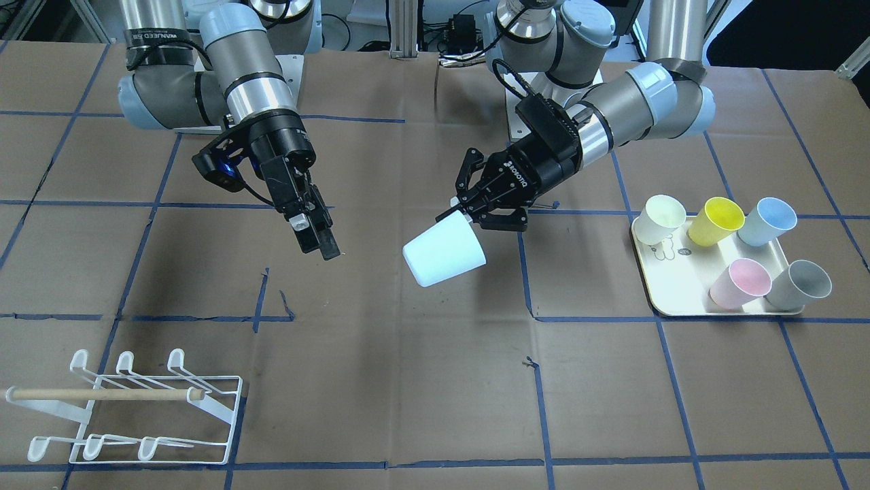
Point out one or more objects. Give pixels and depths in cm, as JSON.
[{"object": "white wire cup rack", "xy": [105, 449], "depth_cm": 71.5}]
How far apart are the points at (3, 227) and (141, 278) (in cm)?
30.3
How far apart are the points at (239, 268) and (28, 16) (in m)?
2.436
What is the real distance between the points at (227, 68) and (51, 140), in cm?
74.5
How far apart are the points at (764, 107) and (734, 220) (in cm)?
45.0
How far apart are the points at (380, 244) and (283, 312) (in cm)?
22.3
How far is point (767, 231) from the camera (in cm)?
90.9
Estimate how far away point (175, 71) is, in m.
0.641
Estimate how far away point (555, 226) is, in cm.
97.0
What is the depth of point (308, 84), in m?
1.140
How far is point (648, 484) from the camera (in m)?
0.740
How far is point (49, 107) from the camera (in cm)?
106.0
